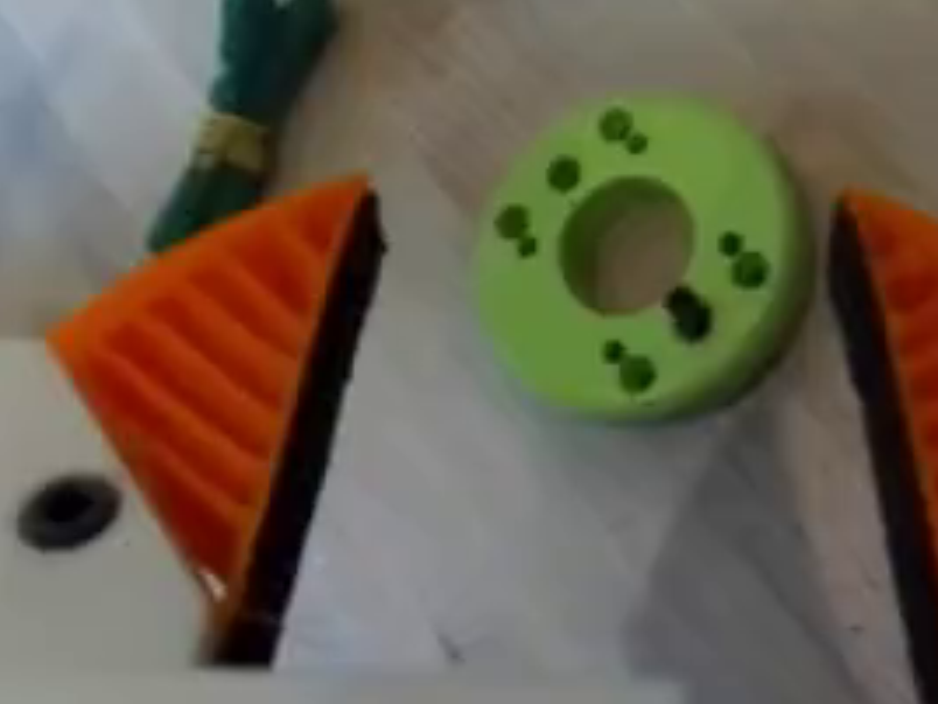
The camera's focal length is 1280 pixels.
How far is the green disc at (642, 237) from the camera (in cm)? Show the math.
Physical size ~ 8.6 cm
Edge pixels: (642, 99), (642, 418)
Size in the image = 418 - 99 = 319 px
Depth = focal length * physical size / size in the image = 1280 * 8.6 / 319 = 34.5 cm
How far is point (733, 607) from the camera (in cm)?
31.6
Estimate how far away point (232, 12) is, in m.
0.407
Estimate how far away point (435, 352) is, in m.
0.370
